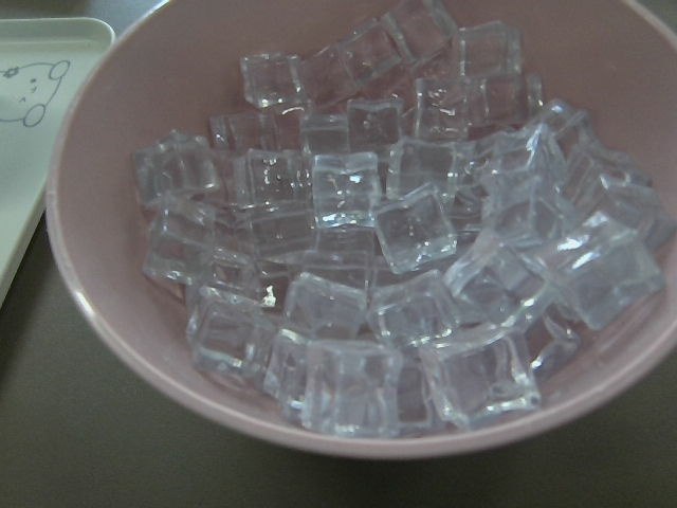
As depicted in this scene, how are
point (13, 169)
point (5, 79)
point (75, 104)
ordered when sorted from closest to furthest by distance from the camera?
point (75, 104) → point (13, 169) → point (5, 79)

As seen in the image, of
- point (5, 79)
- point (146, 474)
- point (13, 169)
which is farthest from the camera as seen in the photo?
point (5, 79)

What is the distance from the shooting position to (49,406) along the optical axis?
8.00 inches

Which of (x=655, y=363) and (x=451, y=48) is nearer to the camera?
(x=655, y=363)

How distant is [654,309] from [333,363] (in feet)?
0.279

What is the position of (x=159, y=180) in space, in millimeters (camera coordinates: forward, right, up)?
(181, -66, 28)

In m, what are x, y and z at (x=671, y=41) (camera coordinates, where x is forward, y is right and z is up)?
(0.159, 0.108, 0.070)

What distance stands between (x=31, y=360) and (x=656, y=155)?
0.849 ft

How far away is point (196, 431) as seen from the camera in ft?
0.638

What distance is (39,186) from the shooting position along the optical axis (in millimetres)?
253

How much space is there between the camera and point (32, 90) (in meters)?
0.290

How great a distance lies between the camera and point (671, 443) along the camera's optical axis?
0.180 metres

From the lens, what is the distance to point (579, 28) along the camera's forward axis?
18.2cm

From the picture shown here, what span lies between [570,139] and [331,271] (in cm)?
9.6

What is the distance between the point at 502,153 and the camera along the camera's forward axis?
0.172m

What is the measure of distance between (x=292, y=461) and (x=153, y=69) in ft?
0.524

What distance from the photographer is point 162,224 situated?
16.9cm

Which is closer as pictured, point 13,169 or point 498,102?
point 498,102

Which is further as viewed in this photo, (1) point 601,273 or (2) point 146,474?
(2) point 146,474

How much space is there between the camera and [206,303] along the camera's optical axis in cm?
16.3

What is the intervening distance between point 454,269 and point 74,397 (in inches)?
6.46

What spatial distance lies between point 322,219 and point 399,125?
5.6 centimetres

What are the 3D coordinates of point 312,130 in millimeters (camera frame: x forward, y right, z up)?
(205, -11, 52)
